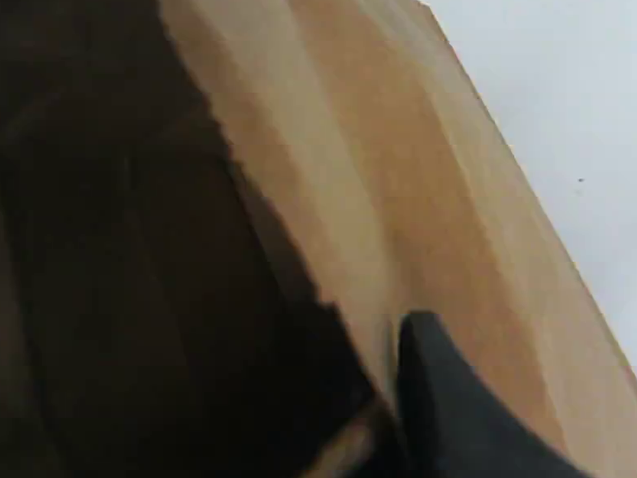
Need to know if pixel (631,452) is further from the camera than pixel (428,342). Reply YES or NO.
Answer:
YES
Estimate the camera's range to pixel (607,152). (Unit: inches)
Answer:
about 13.3 inches
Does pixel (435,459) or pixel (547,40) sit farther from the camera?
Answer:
pixel (547,40)
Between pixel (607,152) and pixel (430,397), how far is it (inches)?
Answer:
about 11.2 inches
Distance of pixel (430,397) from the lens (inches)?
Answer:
about 3.4 inches
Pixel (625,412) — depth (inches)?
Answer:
about 12.6 inches
